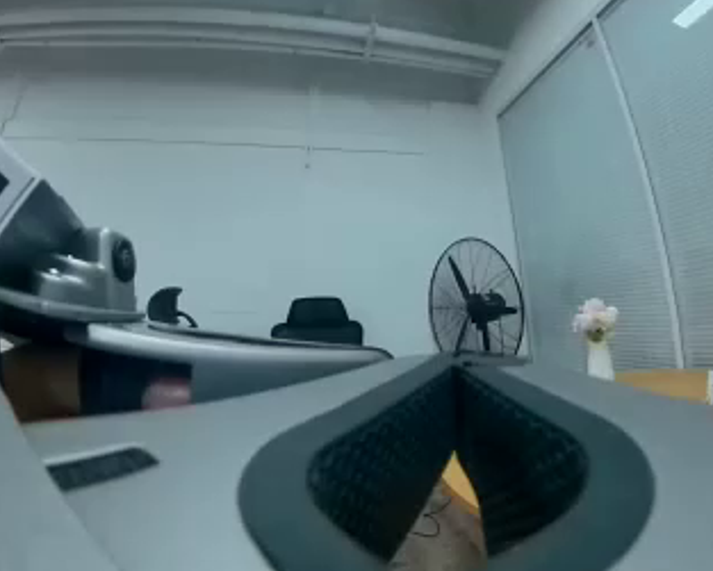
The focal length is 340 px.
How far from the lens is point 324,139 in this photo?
2.369 metres

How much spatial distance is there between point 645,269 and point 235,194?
7.916 ft

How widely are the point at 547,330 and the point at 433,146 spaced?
1554 mm

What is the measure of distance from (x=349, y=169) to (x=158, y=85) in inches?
66.45

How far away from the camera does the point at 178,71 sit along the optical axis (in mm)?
2340

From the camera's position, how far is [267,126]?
235.7 centimetres

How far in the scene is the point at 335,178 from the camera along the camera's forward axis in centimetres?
235.0

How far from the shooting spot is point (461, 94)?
2.444 m

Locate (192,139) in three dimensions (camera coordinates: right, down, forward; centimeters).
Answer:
(-122.9, -96.7, 232.1)

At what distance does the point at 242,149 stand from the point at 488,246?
180.5cm

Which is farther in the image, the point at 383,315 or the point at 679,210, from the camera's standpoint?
the point at 383,315

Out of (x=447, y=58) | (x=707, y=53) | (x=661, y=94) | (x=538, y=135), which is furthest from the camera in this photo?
(x=447, y=58)

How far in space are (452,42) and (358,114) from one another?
893 millimetres

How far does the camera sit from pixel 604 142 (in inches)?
47.80

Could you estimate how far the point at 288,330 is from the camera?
220.6 centimetres

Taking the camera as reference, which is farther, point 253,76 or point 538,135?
point 253,76

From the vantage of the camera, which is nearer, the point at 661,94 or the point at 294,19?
the point at 661,94

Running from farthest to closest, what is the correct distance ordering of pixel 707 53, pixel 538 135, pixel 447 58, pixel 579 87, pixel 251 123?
pixel 251 123
pixel 447 58
pixel 538 135
pixel 579 87
pixel 707 53

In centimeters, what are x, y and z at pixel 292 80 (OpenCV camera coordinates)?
(-56.9, -153.4, 238.8)

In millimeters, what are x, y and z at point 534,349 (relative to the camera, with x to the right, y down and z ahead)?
(1098, 459, 2054)

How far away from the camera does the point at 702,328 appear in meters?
0.884

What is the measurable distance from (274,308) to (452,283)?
1.123 metres

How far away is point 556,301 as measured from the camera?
177.3 centimetres
